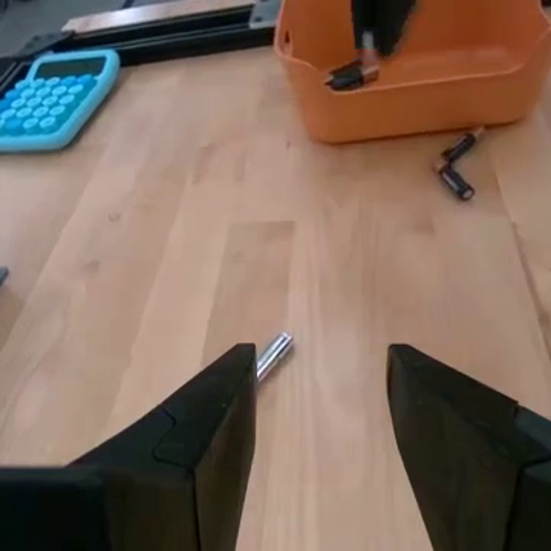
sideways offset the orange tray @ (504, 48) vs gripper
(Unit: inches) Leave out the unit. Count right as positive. +6.8
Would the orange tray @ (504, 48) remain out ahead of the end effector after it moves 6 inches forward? Yes
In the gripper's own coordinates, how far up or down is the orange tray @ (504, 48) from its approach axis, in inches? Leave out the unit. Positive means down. -3.9
